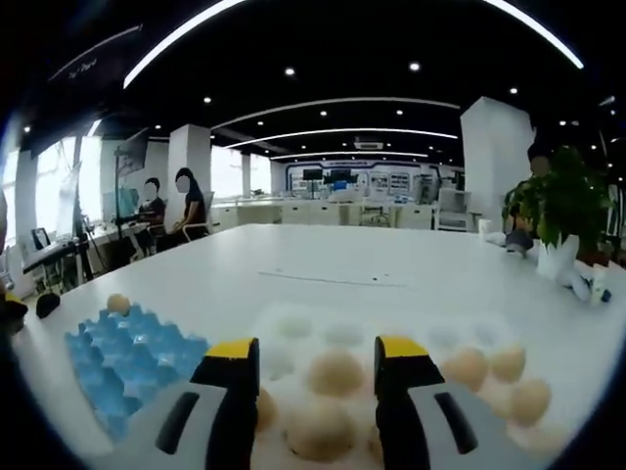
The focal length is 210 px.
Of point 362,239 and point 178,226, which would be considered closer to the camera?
point 362,239

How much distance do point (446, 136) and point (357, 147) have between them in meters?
2.58

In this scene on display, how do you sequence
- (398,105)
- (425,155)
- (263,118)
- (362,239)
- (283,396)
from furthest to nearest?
1. (425,155)
2. (263,118)
3. (398,105)
4. (362,239)
5. (283,396)

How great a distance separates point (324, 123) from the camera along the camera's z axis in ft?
15.50

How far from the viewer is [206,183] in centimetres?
416.9

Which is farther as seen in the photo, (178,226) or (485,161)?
(485,161)

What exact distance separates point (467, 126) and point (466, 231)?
2.17 m

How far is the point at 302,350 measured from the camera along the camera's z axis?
0.558ft

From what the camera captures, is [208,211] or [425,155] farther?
[425,155]

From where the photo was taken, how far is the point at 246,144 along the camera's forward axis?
5377 millimetres

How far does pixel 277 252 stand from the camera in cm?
58.4

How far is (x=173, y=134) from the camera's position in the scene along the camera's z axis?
131.26 inches

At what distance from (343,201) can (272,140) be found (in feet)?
12.52

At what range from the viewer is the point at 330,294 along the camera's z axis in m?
0.34

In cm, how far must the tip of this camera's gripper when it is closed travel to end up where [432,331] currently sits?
12.8

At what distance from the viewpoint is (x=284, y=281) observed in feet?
1.29

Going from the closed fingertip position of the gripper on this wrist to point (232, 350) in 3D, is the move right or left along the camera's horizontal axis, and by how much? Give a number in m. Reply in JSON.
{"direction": "left", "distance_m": 0.052}

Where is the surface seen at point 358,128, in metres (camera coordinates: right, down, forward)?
(1.090, -2.957, 4.699)

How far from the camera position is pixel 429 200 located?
9.588 ft

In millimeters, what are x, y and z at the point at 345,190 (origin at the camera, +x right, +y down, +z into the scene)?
(431, -771, 2952)

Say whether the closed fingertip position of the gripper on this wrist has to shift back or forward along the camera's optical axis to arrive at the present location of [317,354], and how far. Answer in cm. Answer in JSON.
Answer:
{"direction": "forward", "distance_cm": 3.6}

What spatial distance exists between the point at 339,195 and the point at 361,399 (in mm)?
2898

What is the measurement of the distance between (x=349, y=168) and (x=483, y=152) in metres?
3.89

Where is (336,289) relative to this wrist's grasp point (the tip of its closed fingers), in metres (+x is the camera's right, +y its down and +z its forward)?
(0.025, 0.027, 0.231)

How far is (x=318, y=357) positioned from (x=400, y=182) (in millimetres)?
6119

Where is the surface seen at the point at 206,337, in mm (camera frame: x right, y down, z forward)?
(-141, 121, 219)

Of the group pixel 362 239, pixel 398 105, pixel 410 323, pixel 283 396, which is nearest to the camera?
pixel 283 396
